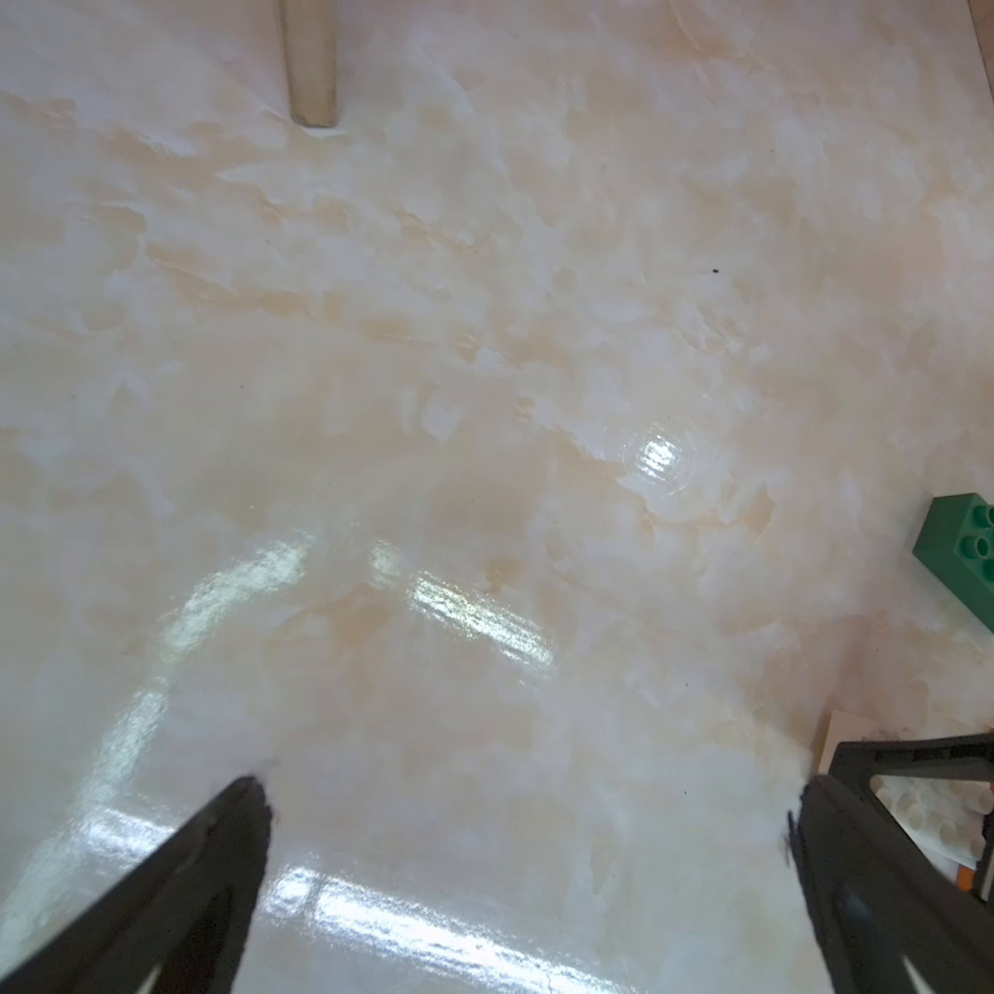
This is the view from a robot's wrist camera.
Depth to the green brick at (970, 547), please.
a: 0.11 m
b: 0.24 m
c: 0.05 m
b
Measure the sideways offset of the green brick at (970, 547) from the jaws.
a: left: 0.19 m
b: right: 0.19 m
b
